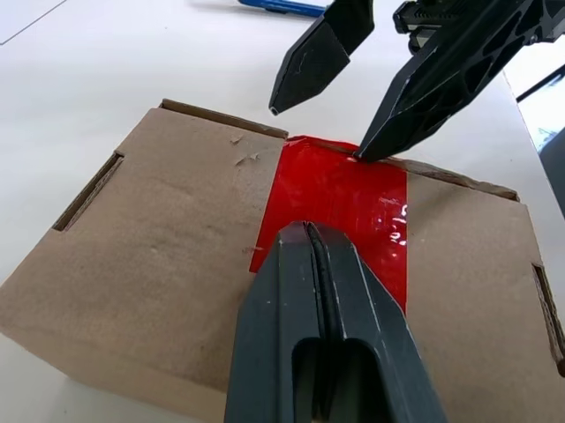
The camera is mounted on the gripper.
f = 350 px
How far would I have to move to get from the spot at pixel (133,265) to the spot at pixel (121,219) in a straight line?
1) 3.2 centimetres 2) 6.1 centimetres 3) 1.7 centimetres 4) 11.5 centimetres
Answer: 3) 1.7 centimetres
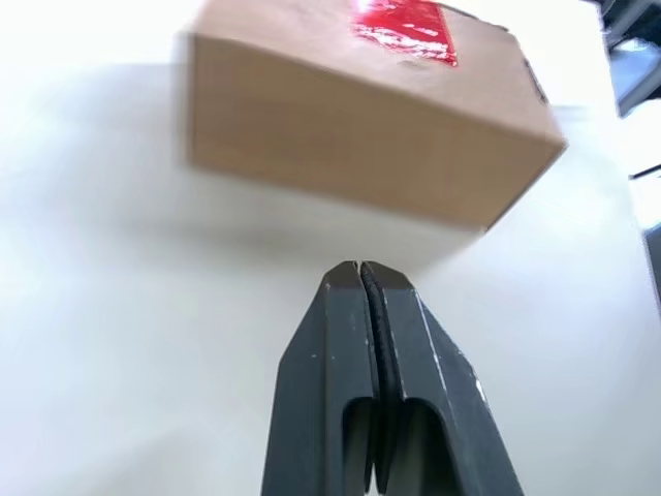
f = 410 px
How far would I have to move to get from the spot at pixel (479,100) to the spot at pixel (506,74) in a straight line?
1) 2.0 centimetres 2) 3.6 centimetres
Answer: 2) 3.6 centimetres
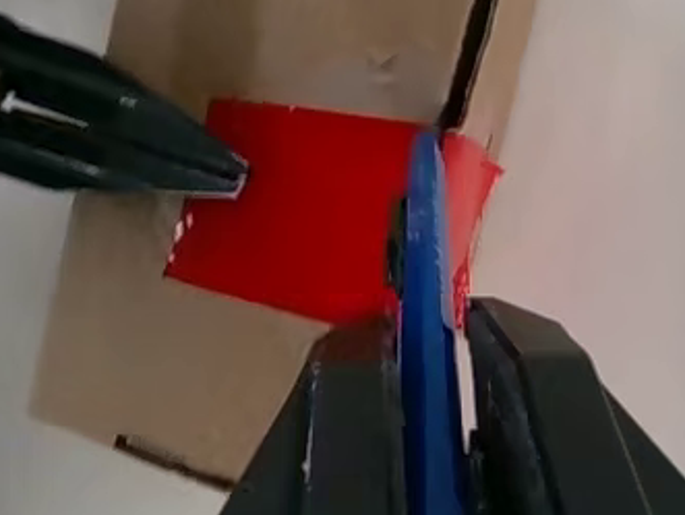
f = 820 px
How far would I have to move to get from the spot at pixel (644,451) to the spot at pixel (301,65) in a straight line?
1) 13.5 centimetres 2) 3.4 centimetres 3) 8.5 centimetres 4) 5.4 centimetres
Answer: 1) 13.5 centimetres
